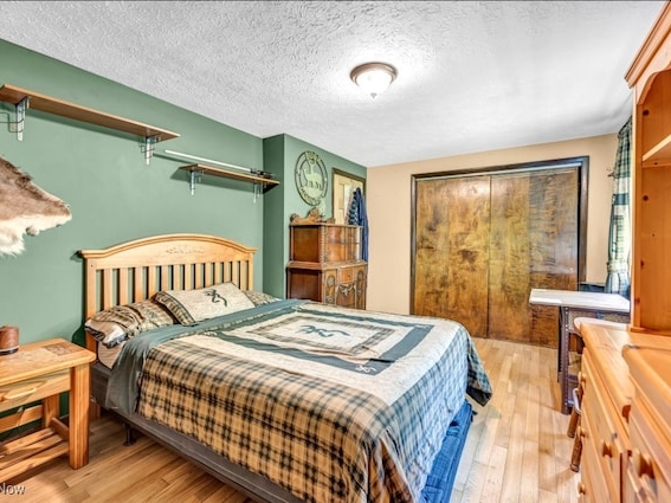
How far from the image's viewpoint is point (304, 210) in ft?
12.3

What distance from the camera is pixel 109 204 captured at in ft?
7.64

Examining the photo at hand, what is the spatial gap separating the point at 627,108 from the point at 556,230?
1.40 metres

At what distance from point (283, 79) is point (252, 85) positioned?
254 millimetres

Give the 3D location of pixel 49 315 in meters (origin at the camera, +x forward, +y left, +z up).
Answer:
(2.06, 1.84, -0.41)

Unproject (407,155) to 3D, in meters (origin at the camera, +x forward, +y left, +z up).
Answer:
(4.24, -0.96, 1.28)

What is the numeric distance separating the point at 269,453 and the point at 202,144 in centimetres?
262

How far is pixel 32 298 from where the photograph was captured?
1995 millimetres

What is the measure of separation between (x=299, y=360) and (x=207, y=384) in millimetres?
447

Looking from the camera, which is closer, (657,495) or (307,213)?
(657,495)

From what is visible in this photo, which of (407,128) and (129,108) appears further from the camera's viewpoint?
(407,128)

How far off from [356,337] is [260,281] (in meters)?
1.87

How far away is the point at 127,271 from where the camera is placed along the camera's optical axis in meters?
2.38

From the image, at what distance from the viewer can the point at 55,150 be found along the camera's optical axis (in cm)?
207

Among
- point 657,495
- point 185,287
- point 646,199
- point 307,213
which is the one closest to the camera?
point 657,495

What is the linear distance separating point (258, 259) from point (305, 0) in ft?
8.35

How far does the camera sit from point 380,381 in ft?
4.57

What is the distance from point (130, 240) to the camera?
244 centimetres

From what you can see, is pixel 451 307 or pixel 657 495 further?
pixel 451 307

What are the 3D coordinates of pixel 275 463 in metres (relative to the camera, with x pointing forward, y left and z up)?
(1.29, 0.24, -0.86)

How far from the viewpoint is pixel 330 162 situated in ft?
13.7

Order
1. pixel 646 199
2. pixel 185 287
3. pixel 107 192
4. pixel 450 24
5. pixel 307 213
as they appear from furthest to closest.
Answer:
pixel 307 213, pixel 185 287, pixel 107 192, pixel 450 24, pixel 646 199

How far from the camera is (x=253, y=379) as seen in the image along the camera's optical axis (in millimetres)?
1435
